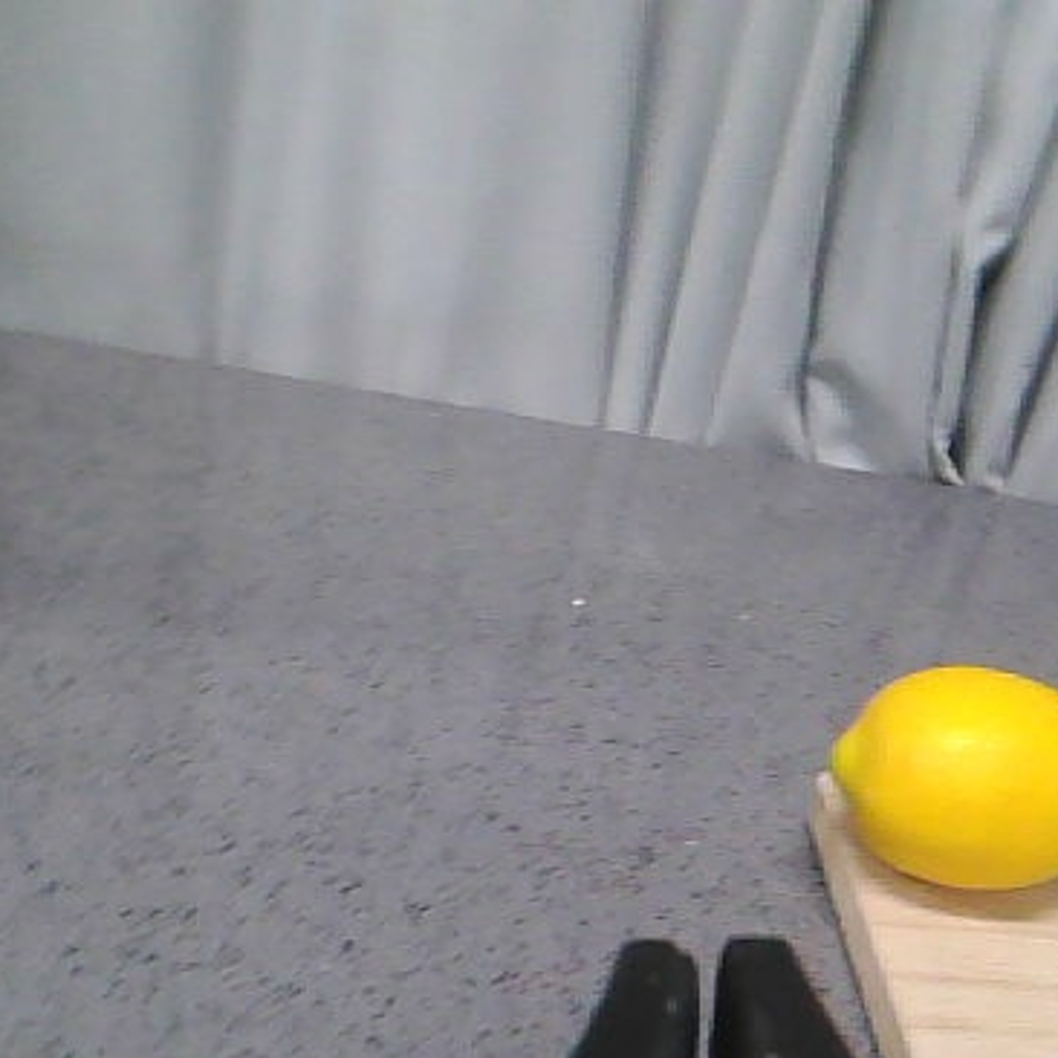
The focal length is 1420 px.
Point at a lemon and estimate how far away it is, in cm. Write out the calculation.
Location: (981, 779)
Edges: (978, 669), (978, 888)
Size in pixels = 888 − 669 = 219 px
Real size ≈ 6.4 cm
Distance = focal length × real size ÷ size in pixels = 1420 × 6.4 ÷ 219 = 41.5 cm
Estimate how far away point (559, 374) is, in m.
0.745
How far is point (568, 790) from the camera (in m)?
0.466
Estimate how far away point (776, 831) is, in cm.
47.2
